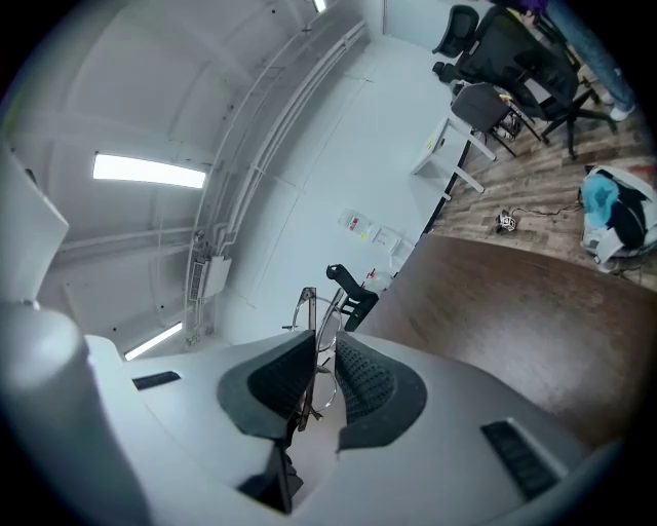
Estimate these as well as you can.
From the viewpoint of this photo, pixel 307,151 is 7.3 feet away.
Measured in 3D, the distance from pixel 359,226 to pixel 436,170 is 4.9 feet.
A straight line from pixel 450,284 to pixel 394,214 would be 6.8 feet long.
